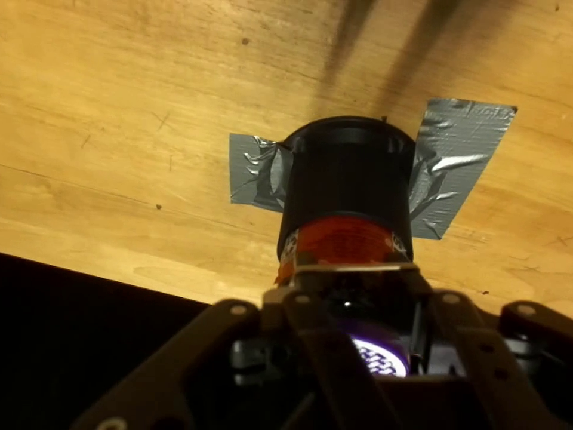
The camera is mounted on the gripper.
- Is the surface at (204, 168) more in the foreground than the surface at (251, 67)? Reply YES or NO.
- NO
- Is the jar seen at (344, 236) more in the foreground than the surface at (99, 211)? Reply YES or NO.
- YES
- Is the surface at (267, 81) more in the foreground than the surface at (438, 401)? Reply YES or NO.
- NO
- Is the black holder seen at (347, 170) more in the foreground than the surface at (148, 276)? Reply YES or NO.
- YES
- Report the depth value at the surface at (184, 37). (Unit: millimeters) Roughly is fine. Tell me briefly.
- Approximately 241 mm.
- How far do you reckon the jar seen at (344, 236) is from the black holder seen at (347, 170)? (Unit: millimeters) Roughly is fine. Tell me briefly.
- Best guess: 50 mm.
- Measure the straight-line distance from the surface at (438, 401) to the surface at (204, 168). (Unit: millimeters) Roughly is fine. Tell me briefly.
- 262 mm
